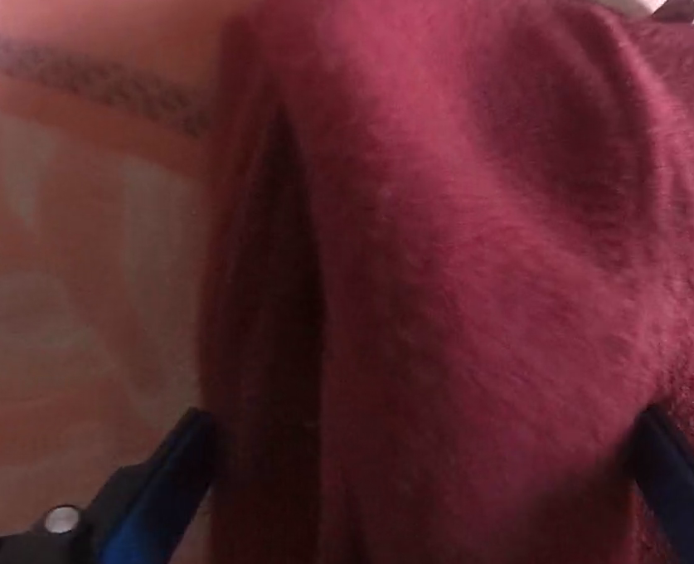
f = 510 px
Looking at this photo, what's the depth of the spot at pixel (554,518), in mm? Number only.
82

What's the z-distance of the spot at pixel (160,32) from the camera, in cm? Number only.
14.0

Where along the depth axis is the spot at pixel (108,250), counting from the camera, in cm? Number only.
12.7

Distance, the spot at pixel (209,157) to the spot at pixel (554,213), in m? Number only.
0.093

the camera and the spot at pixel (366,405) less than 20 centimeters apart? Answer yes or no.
Yes.

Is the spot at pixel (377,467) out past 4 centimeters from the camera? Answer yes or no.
Yes.

